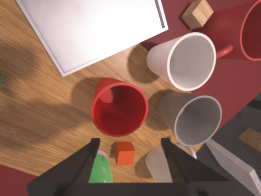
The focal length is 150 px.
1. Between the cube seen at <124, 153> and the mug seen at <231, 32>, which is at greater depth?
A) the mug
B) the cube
B
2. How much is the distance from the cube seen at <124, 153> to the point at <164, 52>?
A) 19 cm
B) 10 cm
A
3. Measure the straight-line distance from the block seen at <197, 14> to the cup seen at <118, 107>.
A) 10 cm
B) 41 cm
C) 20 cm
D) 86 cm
C
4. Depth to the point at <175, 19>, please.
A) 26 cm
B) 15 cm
A
